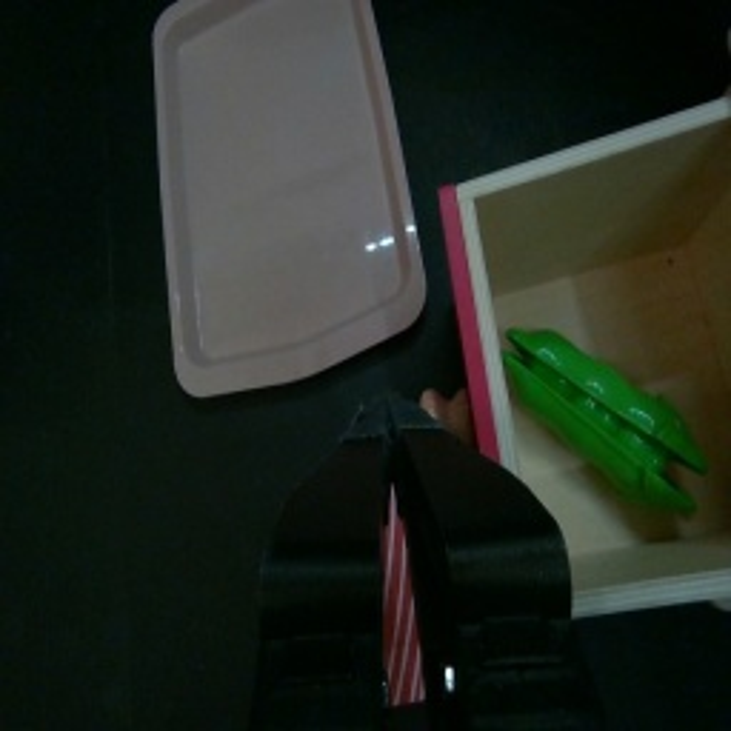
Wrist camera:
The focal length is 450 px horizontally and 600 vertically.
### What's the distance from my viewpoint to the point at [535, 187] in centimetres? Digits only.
18.2

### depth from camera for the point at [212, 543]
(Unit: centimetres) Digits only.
28.3

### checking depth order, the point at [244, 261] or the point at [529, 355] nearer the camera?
point at [529, 355]

